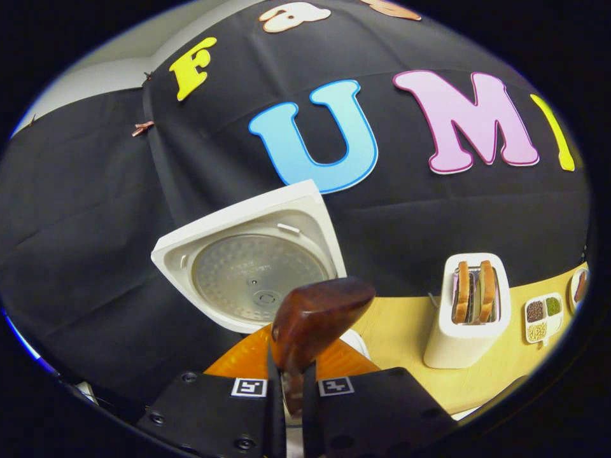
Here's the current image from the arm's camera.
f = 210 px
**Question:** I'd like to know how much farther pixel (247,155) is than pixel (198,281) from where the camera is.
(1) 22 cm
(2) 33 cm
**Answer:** 2

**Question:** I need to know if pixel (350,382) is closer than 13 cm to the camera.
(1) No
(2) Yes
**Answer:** 2

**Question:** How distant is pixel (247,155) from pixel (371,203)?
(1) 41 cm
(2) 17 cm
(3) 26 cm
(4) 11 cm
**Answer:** 1

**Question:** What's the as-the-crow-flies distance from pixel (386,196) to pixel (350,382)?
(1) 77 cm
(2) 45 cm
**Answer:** 2

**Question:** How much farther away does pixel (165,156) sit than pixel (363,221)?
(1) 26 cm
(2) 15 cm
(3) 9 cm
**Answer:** 2

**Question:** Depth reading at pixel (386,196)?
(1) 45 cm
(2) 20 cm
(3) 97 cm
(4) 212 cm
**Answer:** 1

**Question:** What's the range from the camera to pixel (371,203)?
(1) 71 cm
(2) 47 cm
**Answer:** 2

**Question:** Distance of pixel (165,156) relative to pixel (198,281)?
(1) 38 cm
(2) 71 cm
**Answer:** 2

